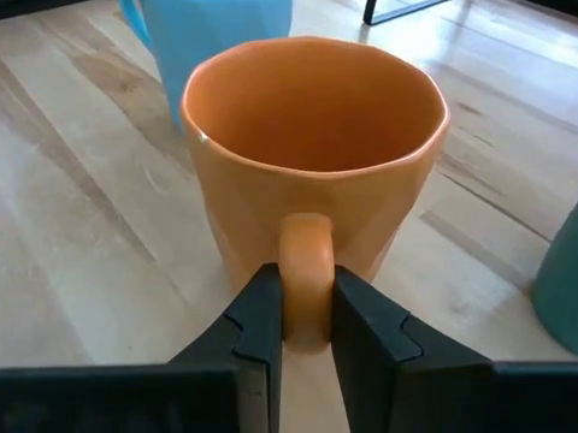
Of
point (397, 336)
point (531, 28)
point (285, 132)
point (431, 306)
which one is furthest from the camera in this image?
point (531, 28)

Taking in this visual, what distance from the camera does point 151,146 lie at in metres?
0.252

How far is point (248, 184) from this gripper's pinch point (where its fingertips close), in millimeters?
33

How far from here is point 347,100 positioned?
153mm

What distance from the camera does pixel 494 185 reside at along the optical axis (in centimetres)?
25.0

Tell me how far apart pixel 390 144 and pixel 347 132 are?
0.067ft

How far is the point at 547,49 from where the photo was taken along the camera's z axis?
15.30 inches

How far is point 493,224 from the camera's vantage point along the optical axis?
0.227 meters

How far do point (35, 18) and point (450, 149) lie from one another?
1.297ft

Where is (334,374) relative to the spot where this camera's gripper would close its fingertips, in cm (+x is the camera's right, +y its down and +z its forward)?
(1.2, 4.8, 5.4)

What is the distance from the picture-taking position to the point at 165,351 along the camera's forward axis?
16.4 centimetres

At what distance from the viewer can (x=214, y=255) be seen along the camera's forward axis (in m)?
0.198

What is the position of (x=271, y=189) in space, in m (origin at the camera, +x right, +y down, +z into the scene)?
(-0.004, -0.007, 0.098)

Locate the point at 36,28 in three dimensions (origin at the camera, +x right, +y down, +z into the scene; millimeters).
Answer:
(-235, -175, 351)

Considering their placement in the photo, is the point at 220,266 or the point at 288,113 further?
the point at 220,266

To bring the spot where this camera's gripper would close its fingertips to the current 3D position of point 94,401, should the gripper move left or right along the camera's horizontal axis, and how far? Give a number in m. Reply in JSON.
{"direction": "left", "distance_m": 0.024}

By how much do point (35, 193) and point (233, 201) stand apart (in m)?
0.171

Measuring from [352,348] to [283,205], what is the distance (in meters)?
0.038

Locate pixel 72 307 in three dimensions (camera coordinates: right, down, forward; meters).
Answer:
(-0.099, 0.042, 0.174)

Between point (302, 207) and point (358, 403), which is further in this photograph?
point (302, 207)

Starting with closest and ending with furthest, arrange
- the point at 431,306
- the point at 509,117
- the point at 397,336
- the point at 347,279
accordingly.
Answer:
the point at 397,336 < the point at 347,279 < the point at 431,306 < the point at 509,117

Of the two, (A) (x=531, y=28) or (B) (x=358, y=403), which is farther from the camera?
(A) (x=531, y=28)

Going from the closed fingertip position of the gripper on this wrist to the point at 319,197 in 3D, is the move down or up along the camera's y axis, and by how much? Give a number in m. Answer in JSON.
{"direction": "up", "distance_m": 0.023}

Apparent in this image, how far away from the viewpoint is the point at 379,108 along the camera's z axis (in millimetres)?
147

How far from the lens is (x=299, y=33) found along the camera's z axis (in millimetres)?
377

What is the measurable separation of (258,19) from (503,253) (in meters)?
0.179
